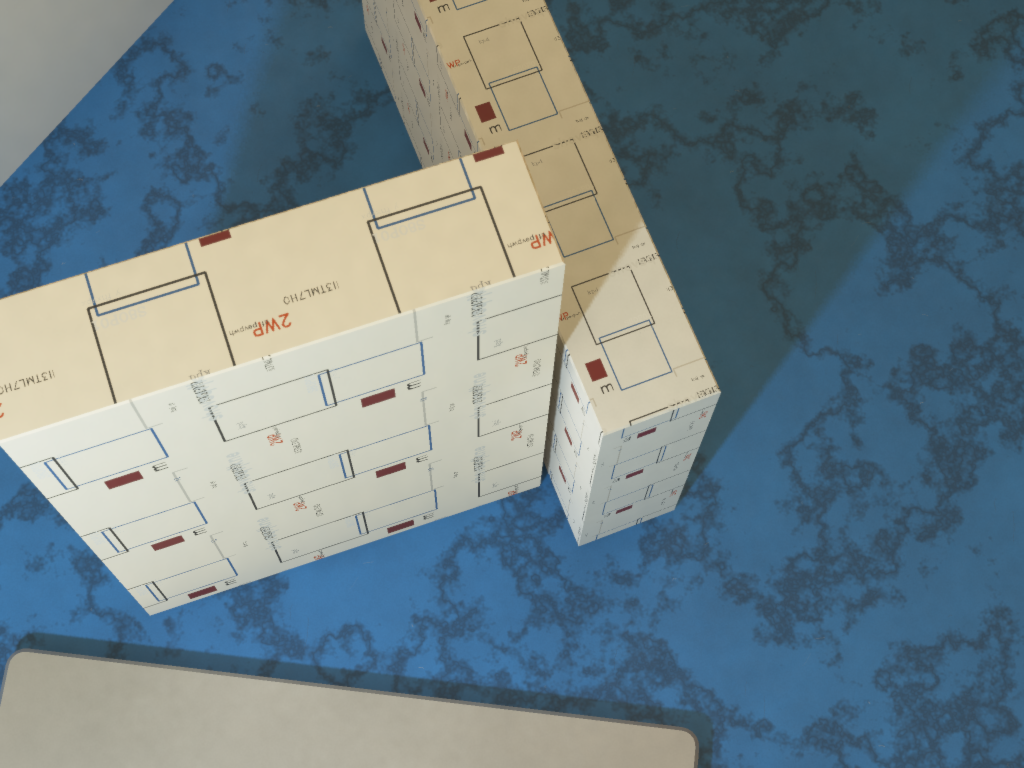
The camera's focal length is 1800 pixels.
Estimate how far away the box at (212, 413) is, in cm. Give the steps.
Physical size ≈ 20.2 cm
Endpoints: (24, 472), (559, 307)
Apparent size = √((559 − 24)² + (472 − 307)²) = 560 px
Distance = focal length × physical size / apparent size = 1800 × 20.2 / 560 = 64.9 cm
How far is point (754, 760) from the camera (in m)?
0.862
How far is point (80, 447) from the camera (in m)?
0.633
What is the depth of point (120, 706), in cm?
85.4
